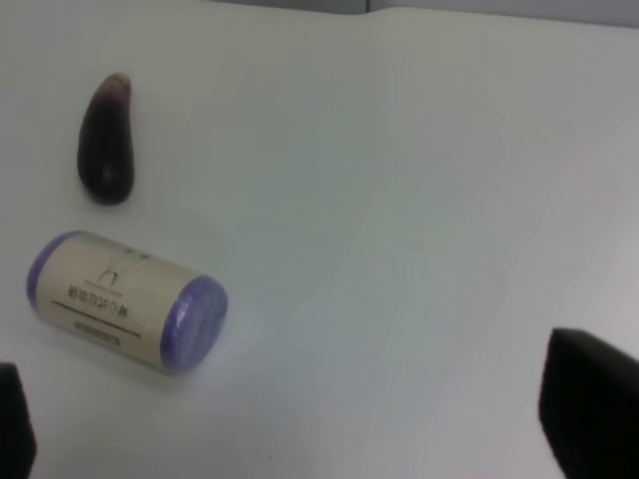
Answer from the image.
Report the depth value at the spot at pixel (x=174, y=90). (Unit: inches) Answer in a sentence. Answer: Along the camera's viewing axis, the spot at pixel (x=174, y=90) is 22.1 inches out.
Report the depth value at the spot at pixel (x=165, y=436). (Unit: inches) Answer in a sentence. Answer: Along the camera's viewing axis, the spot at pixel (x=165, y=436) is 14.7 inches out.
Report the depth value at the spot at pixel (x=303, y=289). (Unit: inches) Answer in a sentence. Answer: Along the camera's viewing axis, the spot at pixel (x=303, y=289) is 17.0 inches out.
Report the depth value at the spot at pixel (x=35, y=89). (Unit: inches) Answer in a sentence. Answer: Along the camera's viewing axis, the spot at pixel (x=35, y=89) is 22.4 inches out.
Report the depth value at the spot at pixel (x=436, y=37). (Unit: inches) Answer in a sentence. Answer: Along the camera's viewing axis, the spot at pixel (x=436, y=37) is 23.2 inches out.
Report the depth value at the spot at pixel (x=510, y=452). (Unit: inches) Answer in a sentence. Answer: Along the camera's viewing axis, the spot at pixel (x=510, y=452) is 14.2 inches out.
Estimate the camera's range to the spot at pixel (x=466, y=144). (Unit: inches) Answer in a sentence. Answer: The distance between the lens and the spot at pixel (x=466, y=144) is 19.9 inches.
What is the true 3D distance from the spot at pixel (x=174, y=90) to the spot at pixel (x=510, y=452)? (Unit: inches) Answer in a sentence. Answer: The vector from the spot at pixel (x=174, y=90) to the spot at pixel (x=510, y=452) has a length of 16.3 inches.
